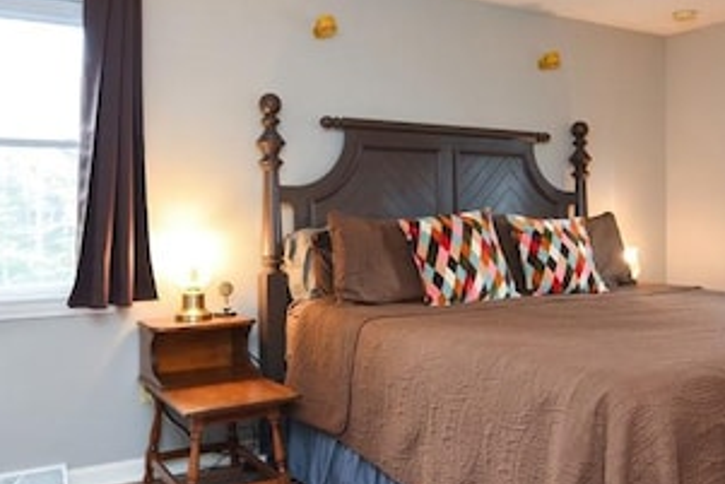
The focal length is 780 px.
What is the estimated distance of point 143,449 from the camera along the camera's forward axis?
3.55 meters

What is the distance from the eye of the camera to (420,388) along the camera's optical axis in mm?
2519

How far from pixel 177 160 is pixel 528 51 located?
218 centimetres

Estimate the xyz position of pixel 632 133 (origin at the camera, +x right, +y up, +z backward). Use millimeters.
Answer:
(1774, 712, -4921)

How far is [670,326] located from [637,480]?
0.94 meters

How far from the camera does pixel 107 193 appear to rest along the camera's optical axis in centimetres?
325

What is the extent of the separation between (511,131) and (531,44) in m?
0.56

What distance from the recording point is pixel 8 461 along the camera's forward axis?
10.8 ft

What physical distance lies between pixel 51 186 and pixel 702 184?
379 centimetres

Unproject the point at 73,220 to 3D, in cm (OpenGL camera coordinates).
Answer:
(-120, 10, -341)

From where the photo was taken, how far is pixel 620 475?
5.82ft

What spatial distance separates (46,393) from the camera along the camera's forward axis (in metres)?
3.36

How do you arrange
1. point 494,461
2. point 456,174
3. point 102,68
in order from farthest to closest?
point 456,174 > point 102,68 > point 494,461

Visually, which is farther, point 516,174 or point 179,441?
point 516,174

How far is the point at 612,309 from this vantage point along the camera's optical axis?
3.06 meters

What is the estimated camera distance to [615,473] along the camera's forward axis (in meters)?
1.79

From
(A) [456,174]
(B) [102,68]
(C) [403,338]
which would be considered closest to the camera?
(C) [403,338]

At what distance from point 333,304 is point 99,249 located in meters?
0.96

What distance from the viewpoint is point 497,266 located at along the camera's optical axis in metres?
3.49

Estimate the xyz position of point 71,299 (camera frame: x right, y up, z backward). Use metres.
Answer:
(-1.16, -0.23, -3.28)

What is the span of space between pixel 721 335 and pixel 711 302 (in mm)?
948

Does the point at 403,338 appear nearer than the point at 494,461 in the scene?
No
